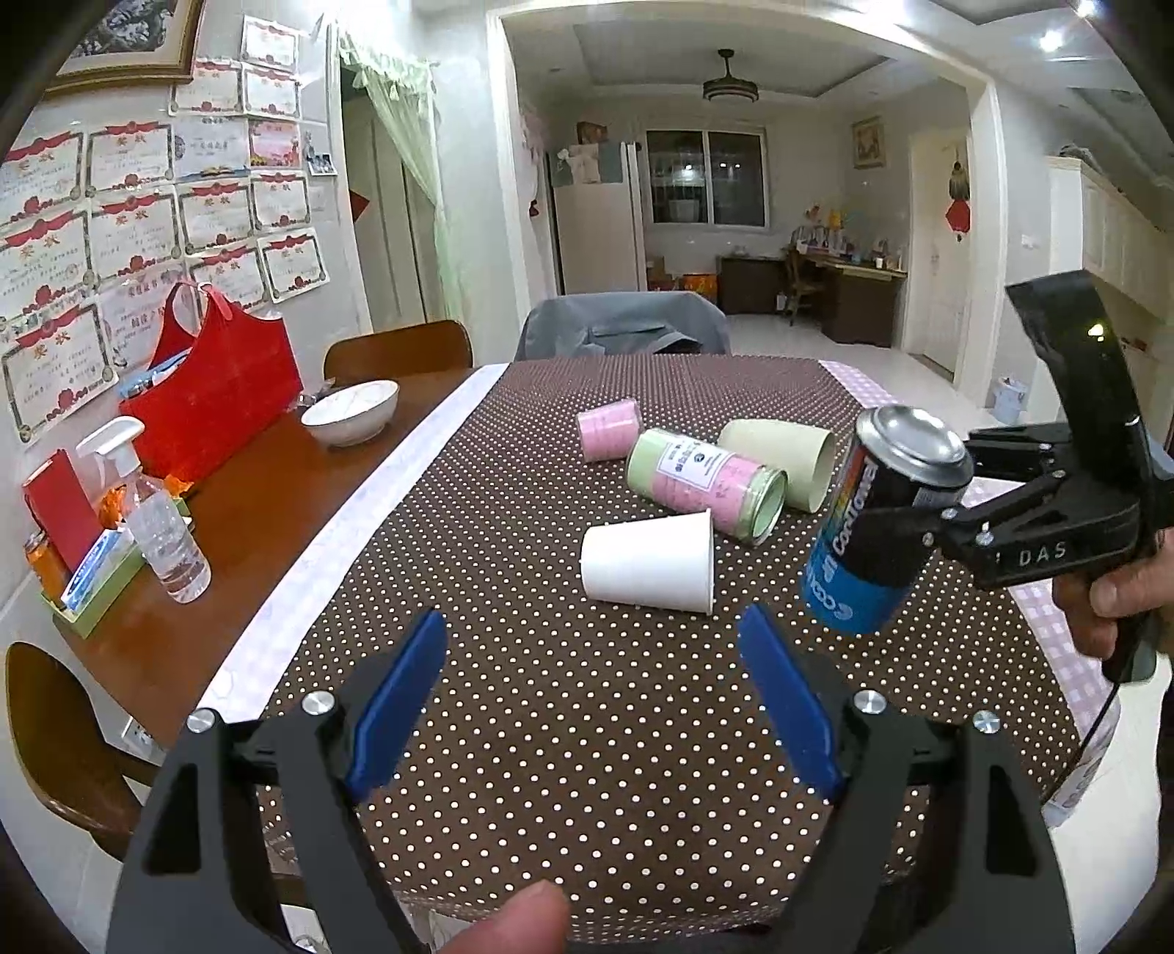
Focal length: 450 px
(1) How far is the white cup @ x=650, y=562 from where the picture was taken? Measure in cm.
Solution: About 28.3 cm from the camera.
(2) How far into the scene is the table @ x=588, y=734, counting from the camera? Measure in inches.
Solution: Somewhere near 9.2 in.
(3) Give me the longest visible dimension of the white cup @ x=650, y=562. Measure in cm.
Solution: Estimated 8.8 cm.
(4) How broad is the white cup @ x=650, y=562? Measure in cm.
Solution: About 5.8 cm across.
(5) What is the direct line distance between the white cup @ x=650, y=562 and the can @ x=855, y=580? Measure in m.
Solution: roughly 0.130 m
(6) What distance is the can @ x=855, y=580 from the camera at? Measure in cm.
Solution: The camera is 19.2 cm from the can @ x=855, y=580.
